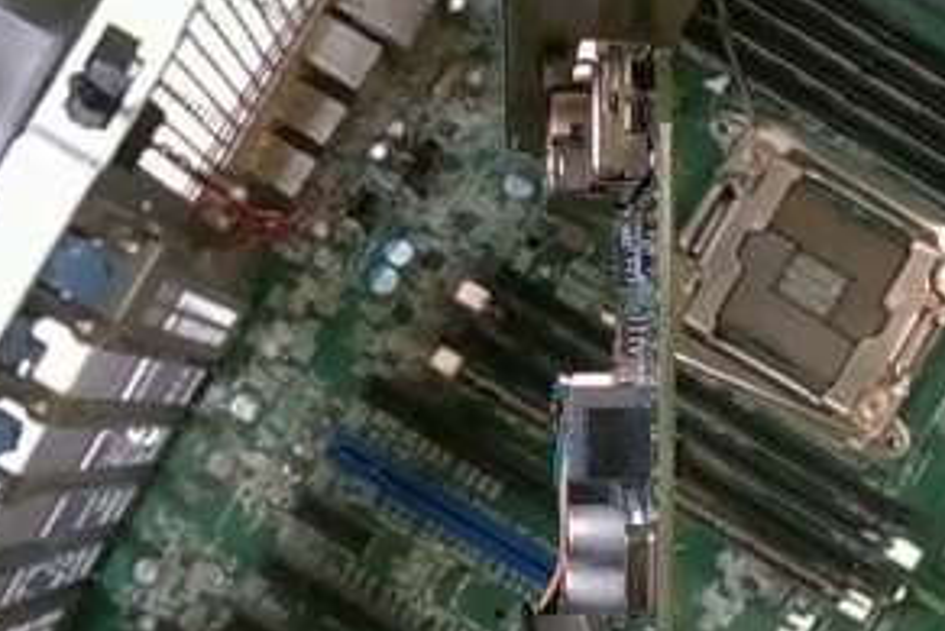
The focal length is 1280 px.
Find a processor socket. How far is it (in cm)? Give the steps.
Location: (830, 286)
Opposite edges: (696, 216), (930, 347)
Size in the image = sqrt((930 - 696)^2 + (347 - 216)^2) = 268 px
Actual size ≈ 8.1 cm
Depth = focal length * actual size / size in the image = 1280 * 8.1 / 268 = 38.7 cm
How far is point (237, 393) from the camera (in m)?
0.39
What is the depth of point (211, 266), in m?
0.33
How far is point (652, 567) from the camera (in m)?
0.15
